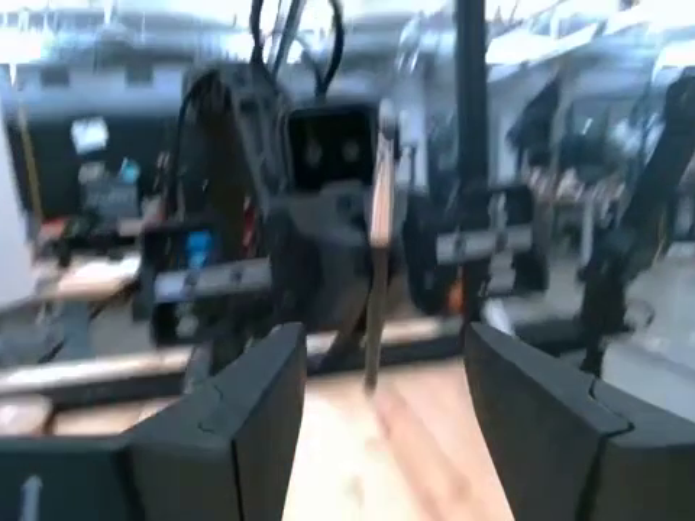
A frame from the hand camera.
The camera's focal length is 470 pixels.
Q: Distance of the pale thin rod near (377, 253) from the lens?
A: That's 0.14 m.
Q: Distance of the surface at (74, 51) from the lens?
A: That's 3.78 m.
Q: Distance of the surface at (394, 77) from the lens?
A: That's 4.28 m.
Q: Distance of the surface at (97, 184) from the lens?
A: That's 3.76 m.
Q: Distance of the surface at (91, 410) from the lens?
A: That's 0.59 m.
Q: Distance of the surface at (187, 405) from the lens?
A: That's 0.07 m.
